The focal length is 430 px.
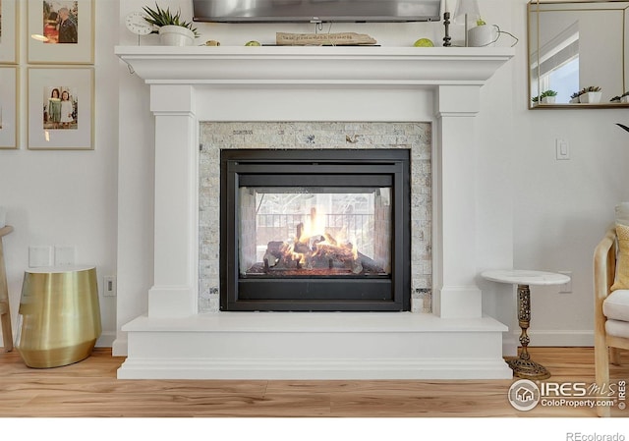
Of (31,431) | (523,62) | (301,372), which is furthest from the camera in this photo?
(523,62)

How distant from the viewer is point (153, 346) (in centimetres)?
193

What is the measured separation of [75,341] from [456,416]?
173 cm

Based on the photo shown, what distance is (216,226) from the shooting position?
2.22 meters

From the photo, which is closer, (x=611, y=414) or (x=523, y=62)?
(x=611, y=414)

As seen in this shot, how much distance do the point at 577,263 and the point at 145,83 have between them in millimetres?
2483

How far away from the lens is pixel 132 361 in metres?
1.91

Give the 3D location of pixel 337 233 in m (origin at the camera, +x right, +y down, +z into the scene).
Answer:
(0.12, 0.07, 2.29)

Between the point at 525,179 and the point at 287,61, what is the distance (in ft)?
4.72

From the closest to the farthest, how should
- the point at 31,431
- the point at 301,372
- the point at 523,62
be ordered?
the point at 31,431 → the point at 301,372 → the point at 523,62

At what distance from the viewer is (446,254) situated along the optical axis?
2111 millimetres

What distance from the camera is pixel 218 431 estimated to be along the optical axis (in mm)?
1423

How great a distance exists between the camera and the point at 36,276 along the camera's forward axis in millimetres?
2008

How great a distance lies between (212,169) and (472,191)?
1.30m

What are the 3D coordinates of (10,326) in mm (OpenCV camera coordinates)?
(-1609, 561, 2287)

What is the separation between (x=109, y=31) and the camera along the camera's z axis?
92.7 inches

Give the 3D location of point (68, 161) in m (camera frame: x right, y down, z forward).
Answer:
(-1.34, -0.32, 2.35)

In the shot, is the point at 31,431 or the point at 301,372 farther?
the point at 301,372

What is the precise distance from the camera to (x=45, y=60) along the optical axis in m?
2.34

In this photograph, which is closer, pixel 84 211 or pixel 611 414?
pixel 611 414

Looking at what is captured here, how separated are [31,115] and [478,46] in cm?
234

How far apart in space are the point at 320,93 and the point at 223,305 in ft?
3.90

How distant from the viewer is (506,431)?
144 centimetres
